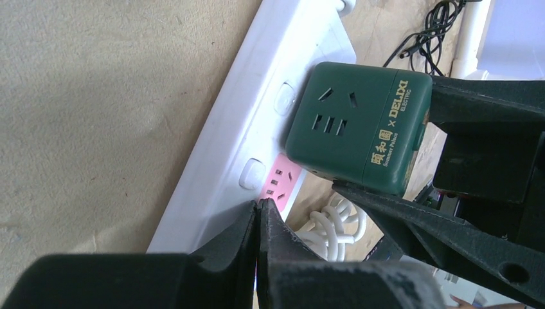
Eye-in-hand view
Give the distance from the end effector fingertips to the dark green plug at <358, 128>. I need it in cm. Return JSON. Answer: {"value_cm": 6.3}
